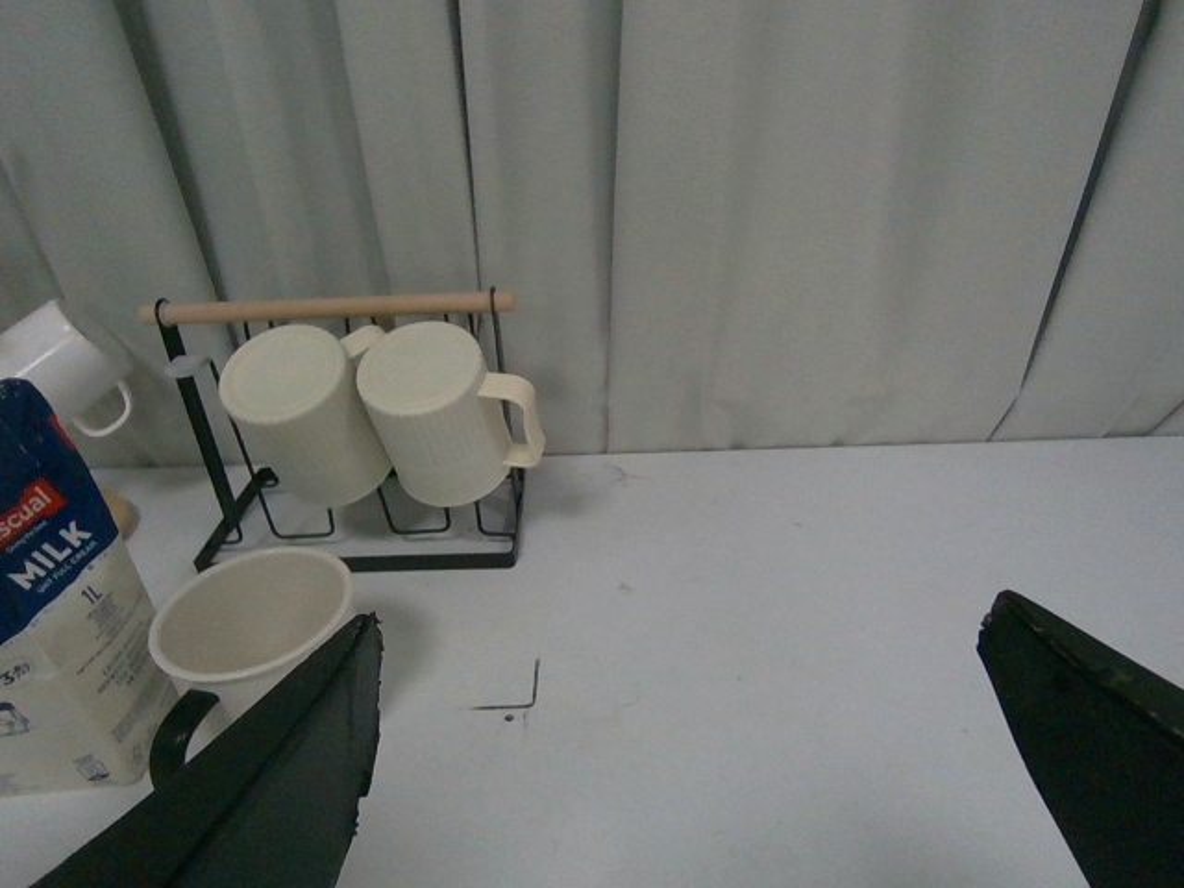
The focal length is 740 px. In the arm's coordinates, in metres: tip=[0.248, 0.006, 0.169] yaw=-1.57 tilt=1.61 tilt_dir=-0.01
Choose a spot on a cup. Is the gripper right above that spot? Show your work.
Cup: pixel (430, 393)
Going straight down, the gripper lands: below the picture
Gap right in the picture ≈ -0.104 m
Gap up in the picture ≈ 0.313 m
Picture right, in the arm's axes = (cos(yaw), sin(yaw)) = (cos(-1.57), sin(-1.57)) = (0.001, -1.000)
Picture up, in the arm's axes = (-sin(yaw), cos(yaw)) = (1.000, 0.001)
Move = gap right · picture right + gap up · picture up = -0.104 · (0.001, -1.000) + 0.313 · (1.000, 0.001) = (0.313, 0.104) m
New position = tip + move = (0.248, 0.006) + (0.313, 0.104) = (0.561, 0.110) m
Length of the move = √(0.313² + 0.104²) = 0.330 m
Lined up (within 0.02 m)? 0.330 ≥ 0.02, so no
